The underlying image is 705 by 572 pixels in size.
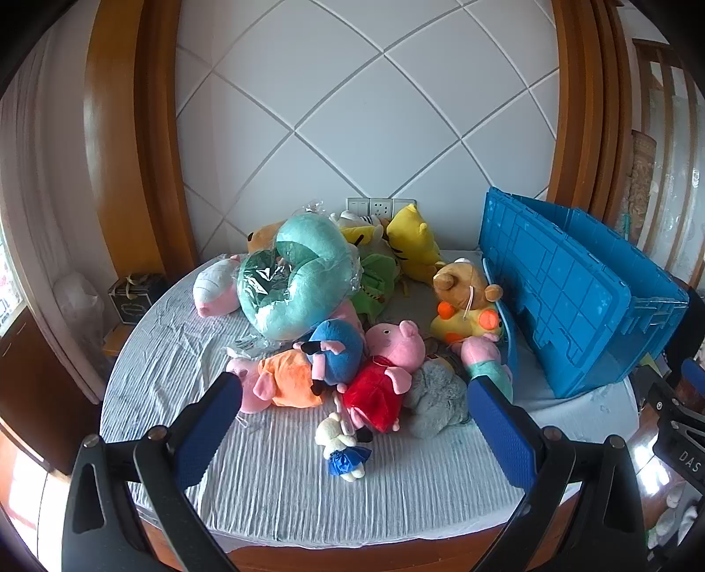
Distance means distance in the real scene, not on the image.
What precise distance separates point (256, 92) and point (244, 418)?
949mm

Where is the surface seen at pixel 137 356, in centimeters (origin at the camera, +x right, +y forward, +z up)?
(-54.5, 51.4, -14.8)

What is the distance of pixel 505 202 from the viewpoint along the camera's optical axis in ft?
1.985

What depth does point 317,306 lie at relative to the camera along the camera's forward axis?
18.58 inches

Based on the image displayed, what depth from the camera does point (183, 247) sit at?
34.09 inches

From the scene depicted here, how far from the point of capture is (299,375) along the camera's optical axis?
41.8cm

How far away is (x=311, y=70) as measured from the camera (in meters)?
0.648

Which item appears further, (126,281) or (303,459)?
(126,281)

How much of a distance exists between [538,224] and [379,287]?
1.340 ft

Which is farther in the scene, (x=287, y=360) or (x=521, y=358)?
(x=521, y=358)

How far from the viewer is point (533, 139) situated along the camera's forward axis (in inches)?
30.64

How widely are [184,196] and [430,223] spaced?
37.11 inches

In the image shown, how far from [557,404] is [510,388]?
0.592ft

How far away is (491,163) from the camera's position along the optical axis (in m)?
0.855

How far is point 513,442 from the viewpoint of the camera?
6.7cm

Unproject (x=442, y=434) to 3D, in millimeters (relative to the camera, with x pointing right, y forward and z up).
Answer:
(157, 410, -238)

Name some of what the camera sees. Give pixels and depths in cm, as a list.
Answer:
- blue skirt (346, 463): 34.1 cm
- white ribbed tablecloth (282, 484): 33.4 cm
- yellow plush (412, 242): 66.0 cm

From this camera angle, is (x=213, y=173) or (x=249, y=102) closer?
(x=249, y=102)
